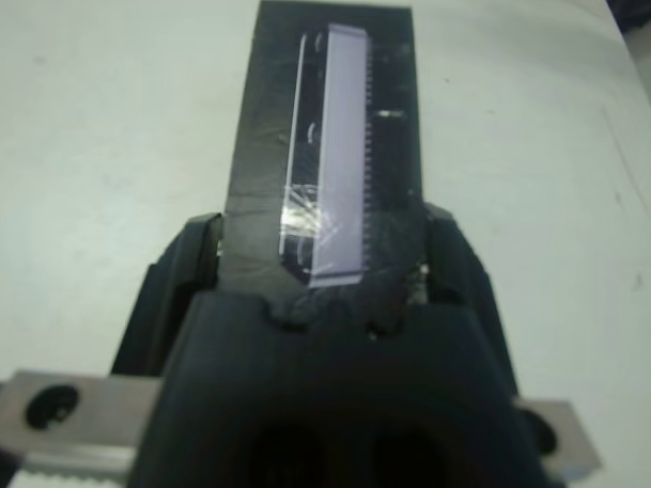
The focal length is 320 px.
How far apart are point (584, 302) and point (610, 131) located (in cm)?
13.4

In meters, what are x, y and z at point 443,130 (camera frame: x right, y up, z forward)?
(0.067, 0.064, 0.182)

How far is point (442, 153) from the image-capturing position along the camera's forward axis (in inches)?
6.91

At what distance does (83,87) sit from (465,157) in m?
0.19

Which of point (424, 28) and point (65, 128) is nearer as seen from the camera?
point (65, 128)

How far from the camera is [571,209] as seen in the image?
178mm

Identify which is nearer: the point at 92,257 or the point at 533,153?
the point at 92,257

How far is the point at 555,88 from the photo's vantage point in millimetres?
219

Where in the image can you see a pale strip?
(341, 144)

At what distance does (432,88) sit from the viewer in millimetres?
194

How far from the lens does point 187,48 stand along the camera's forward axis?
0.15 m

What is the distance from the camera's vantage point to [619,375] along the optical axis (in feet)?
0.48

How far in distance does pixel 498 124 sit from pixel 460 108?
2.5 centimetres

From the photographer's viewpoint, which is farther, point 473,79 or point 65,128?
point 473,79

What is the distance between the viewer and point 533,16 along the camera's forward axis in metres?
0.25

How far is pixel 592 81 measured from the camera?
9.11 inches

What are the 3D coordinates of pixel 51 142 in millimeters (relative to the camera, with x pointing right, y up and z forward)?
(-115, 43, 126)

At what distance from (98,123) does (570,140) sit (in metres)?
0.26
